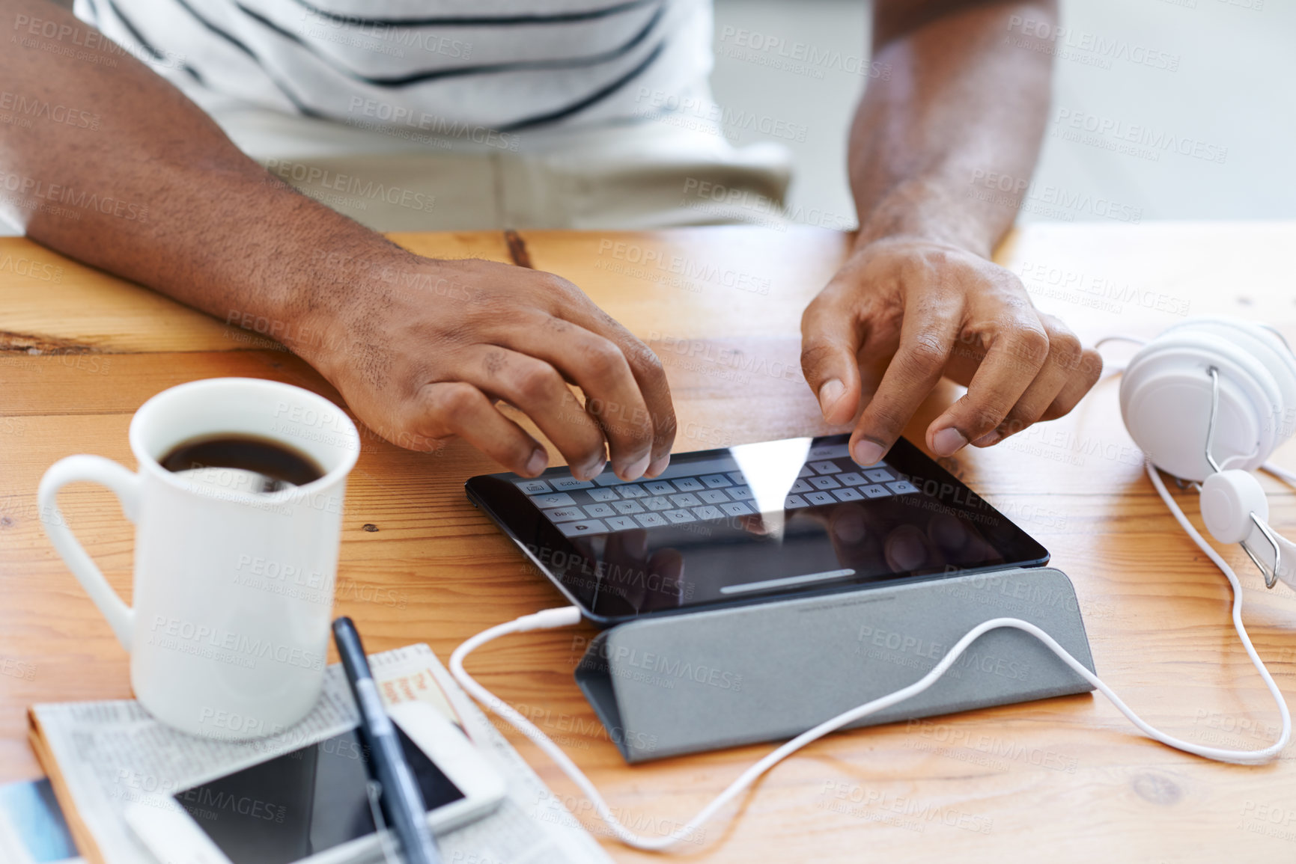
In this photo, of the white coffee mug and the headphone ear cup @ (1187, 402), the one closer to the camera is the white coffee mug.
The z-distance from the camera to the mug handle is 50.3 centimetres.
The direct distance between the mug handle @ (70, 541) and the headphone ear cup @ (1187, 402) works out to 49.7 centimetres.
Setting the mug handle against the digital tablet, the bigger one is the digital tablet.
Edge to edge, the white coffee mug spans 8.8 centimetres.
